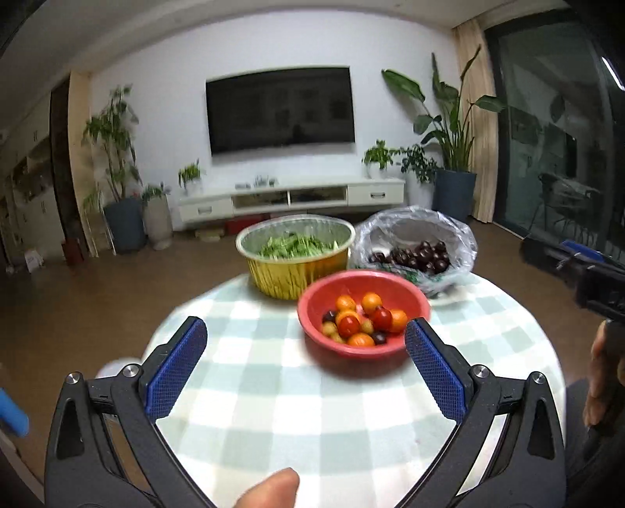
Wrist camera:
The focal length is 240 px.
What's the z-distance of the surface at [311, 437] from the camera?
20.9 centimeters.
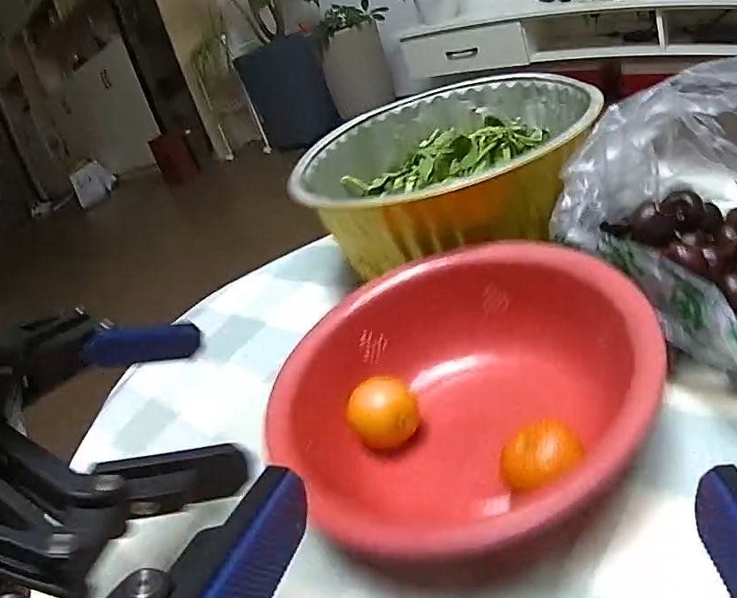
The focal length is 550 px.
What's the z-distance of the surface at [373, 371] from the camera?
32.4 centimeters.
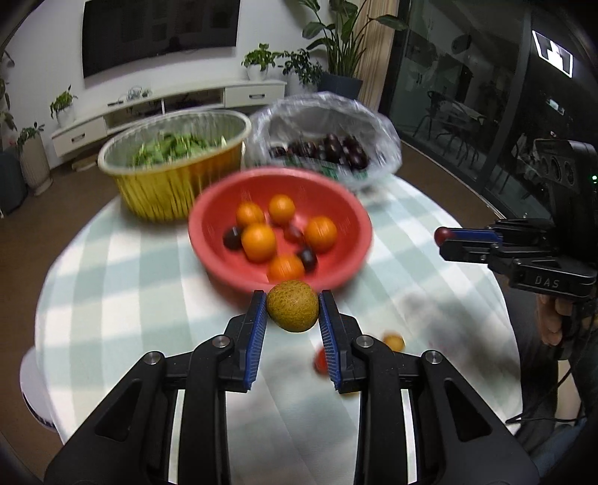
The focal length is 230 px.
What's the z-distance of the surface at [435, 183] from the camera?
154.9 centimeters.
